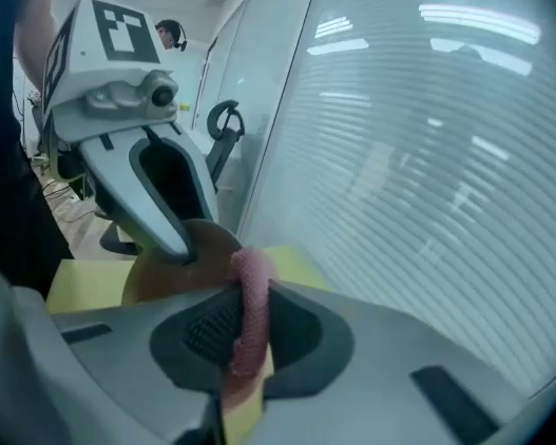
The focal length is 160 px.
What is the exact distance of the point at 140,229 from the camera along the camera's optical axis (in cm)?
8.0

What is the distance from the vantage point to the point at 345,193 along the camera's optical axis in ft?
1.312

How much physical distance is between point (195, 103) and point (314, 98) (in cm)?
288.0

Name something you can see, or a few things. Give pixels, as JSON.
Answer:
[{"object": "bowl", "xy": [161, 267]}, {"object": "rolled strip", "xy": [251, 303]}]

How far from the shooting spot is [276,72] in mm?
522

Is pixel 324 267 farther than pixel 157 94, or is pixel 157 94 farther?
pixel 324 267

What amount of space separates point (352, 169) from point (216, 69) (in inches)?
81.11

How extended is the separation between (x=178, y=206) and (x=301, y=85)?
600 mm

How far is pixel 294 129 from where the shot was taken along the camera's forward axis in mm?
508

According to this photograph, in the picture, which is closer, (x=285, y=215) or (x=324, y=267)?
(x=324, y=267)

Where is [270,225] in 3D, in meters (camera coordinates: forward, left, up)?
(0.656, 0.030, -0.011)

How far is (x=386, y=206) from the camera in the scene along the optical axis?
326 millimetres

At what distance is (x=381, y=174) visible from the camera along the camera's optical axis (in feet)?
1.069

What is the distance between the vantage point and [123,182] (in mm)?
69

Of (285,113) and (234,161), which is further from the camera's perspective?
(234,161)

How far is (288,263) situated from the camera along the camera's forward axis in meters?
0.474

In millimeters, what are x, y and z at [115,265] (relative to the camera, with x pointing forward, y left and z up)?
(229, 329, -103)

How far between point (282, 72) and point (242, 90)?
0.424 meters
